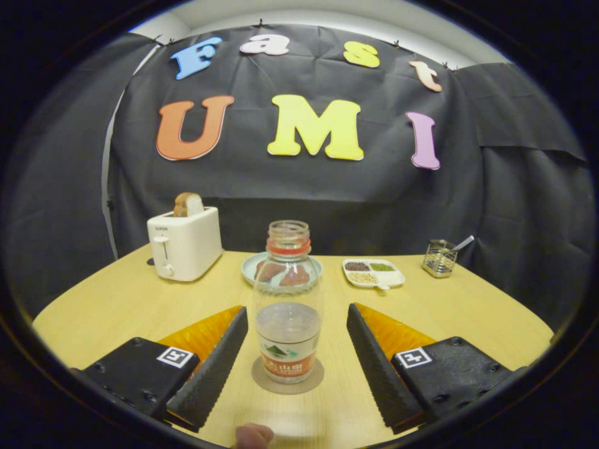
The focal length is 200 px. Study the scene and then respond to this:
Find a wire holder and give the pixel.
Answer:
(440, 257)

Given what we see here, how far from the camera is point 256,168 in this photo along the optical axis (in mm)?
678

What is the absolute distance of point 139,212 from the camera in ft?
2.175

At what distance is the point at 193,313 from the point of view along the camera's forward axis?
0.300 meters

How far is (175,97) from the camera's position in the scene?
570 millimetres

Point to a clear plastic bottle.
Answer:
(288, 302)

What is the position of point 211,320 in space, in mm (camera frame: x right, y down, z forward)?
(-59, 75, 112)

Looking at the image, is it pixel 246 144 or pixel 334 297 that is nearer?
pixel 334 297

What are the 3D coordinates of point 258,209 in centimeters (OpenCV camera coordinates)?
(-14.8, -6.0, 70.8)

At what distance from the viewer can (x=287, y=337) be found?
0.134 metres

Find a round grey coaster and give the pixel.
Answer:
(289, 388)

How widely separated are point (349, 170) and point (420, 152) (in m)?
0.350

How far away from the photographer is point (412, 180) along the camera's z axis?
2.333ft

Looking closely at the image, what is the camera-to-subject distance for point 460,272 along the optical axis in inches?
19.58

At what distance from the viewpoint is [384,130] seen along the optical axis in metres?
0.672

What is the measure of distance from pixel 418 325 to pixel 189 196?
640mm

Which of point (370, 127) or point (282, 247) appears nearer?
point (282, 247)

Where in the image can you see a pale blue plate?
(257, 265)

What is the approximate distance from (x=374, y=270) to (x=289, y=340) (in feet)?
1.486

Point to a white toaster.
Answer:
[184, 242]

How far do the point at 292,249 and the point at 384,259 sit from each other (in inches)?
24.37

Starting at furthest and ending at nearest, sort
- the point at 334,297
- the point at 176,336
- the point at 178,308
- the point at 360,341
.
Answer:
the point at 334,297 → the point at 178,308 → the point at 360,341 → the point at 176,336

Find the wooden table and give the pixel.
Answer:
[111,305]
